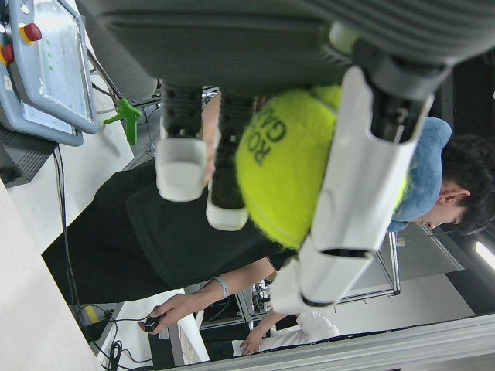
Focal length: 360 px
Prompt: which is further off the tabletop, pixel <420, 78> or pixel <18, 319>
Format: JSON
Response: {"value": "pixel <420, 78>"}

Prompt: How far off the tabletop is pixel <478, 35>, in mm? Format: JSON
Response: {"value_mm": 482}

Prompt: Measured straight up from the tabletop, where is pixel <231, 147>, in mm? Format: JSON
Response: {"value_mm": 422}

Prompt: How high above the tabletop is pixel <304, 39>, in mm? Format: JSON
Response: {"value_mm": 455}

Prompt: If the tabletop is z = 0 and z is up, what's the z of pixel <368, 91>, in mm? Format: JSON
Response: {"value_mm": 465}

